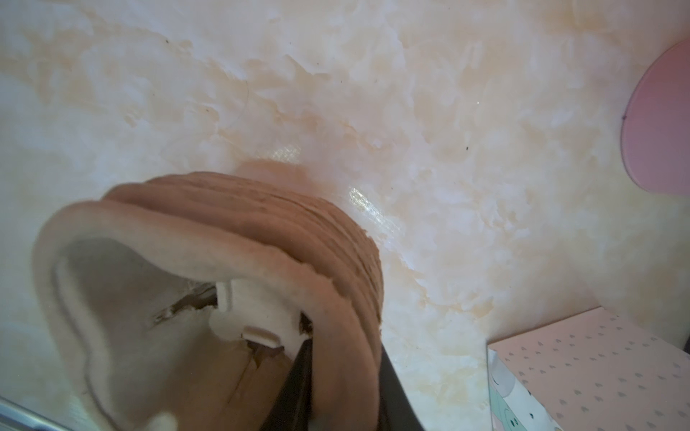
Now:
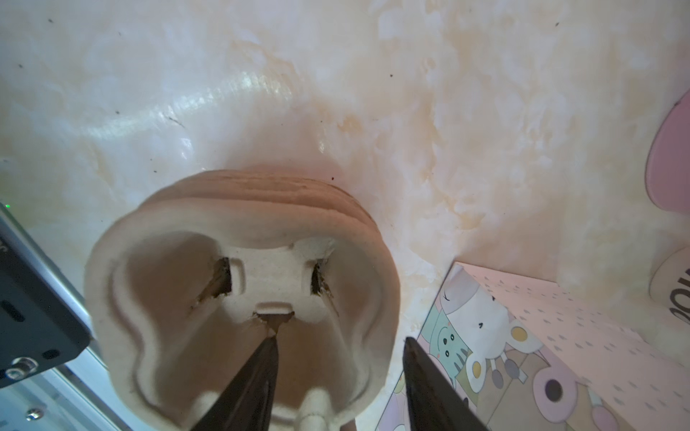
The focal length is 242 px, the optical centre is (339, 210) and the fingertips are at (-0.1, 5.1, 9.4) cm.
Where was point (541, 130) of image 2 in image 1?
[502, 216]
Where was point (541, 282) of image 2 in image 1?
[583, 319]
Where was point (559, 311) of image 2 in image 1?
[599, 382]
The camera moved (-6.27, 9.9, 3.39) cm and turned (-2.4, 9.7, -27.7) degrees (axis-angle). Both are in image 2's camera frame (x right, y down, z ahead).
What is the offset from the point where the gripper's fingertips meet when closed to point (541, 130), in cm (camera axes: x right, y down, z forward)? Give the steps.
In image 1: (502, 216)
Lens distortion: small
With the camera's turn undone = (502, 216) rotated by (2.4, -9.7, 27.7) degrees = (432, 265)
Shift in y = 265 - 130 = 135 px
Pixels from centre = 265 - 210 = 55 px
Depth = (focal length * move down - pixels from centre * move ahead) / shift = (242 * 9.9 - 55 * 3.39) / 135 = (2395.8 - 186.45) / 135 = 2209.35 / 135 = 16.4 cm
Right of the camera ≈ 13.7 cm
Down from the camera ≈ -5.1 cm
From the fingertips = (right, down, depth) - fingertips = (13.7, -5.1, 16.4) - (-0.1, 5.1, 9.4) = (13.8, -10.2, 7.0) cm
Between the fingers? no
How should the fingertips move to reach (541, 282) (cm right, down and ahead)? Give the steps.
In image 1: (583, 319)
Lens distortion: small
With the camera's turn undone = (583, 319) rotated by (2.4, -9.7, 27.7) degrees = (447, 373)
Shift in x = 447 - 541 = -94 px
Pixels from centre = 447 - 339 = 108 px
Depth = (focal length * move right - pixels from centre * move ahead) / shift = (242 * (-6.27) - 108 * 3.39) / (-94) = (-1517.34 - 366.12) / (-94) = -1883.46 / (-94) = 20.0 cm
Right of the camera ≈ 16.7 cm
Down from the camera ≈ 5.7 cm
From the fingertips = (right, down, depth) - fingertips = (16.7, 5.7, 20.0) - (-0.1, 5.1, 9.4) = (16.8, 0.6, 10.6) cm
Between the fingers? no
